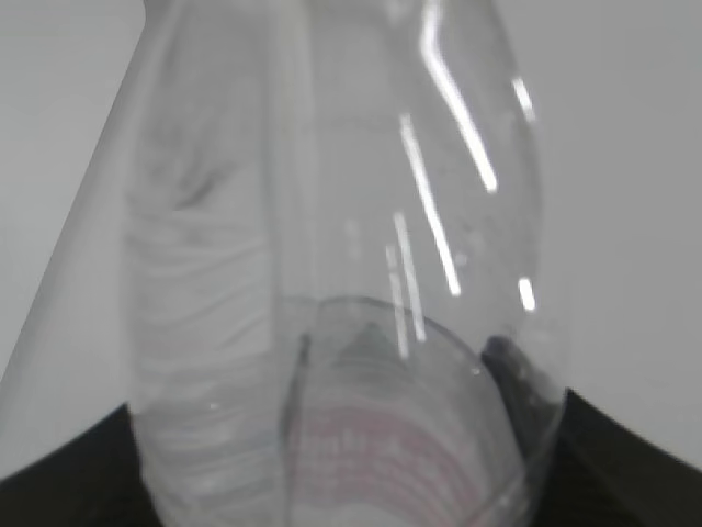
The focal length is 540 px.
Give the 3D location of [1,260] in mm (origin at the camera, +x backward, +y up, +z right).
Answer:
(-505, -15, -327)

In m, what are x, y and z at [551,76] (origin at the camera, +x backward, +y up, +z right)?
(-0.402, 0.124, 0.147)

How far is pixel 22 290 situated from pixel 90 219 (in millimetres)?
100

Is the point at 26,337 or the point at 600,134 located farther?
the point at 26,337

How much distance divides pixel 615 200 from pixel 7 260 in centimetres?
53.2

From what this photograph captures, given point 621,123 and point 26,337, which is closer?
point 621,123

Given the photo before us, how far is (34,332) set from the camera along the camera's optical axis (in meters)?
0.54

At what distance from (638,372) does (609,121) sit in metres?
0.17

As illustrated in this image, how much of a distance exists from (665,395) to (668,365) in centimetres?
2.0

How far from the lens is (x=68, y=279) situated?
573mm

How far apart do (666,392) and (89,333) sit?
501 millimetres

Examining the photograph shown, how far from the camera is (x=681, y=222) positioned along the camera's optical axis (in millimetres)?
365

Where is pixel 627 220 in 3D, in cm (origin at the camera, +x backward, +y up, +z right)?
(-37.8, 1.7, 19.1)

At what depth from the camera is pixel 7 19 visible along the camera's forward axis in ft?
1.69

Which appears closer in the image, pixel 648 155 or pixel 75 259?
pixel 648 155

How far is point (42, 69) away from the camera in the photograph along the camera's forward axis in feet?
1.86

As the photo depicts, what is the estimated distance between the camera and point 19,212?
1.758 feet

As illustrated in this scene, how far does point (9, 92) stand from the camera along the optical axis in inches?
20.62

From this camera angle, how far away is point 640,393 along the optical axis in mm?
363

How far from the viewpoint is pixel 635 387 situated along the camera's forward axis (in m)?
0.36

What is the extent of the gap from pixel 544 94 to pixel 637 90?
0.201 ft
